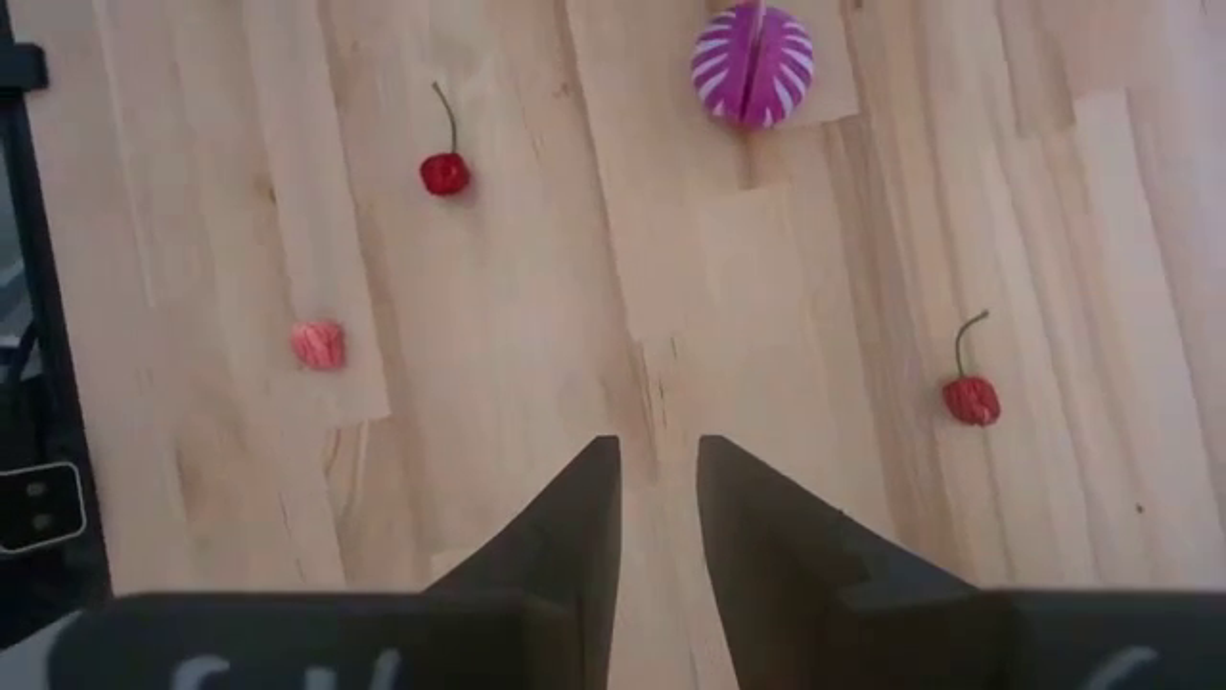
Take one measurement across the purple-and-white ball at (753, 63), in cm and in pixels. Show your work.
True size ~ 5.5 cm
Opposite edges: (698, 45), (810, 83)
Size in pixels = sqrt((810 - 698)**2 + (83 - 45)**2) = 118 px
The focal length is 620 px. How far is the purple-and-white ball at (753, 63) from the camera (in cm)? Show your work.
Depth = focal length * true size / size in pixels = 620 * 5.5 / 118 = 28.9 cm
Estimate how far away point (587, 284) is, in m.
0.328
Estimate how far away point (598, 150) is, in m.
0.328
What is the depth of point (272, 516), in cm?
35.2
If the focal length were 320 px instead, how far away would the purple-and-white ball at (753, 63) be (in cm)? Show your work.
Depth = focal length * true size / size in pixels = 320 * 5.5 / 118 = 14.9 cm
